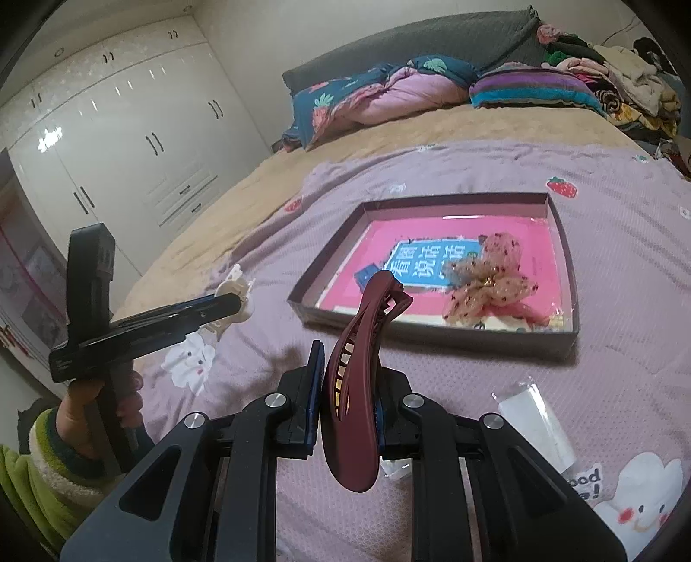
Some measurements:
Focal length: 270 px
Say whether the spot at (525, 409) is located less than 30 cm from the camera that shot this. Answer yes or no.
yes
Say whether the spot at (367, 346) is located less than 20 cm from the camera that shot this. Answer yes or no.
yes
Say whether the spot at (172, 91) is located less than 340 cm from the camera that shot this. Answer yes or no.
yes
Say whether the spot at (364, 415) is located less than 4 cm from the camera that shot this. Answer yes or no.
no
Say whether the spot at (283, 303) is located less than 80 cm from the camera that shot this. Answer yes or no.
yes
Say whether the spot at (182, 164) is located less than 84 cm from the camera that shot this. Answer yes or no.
no
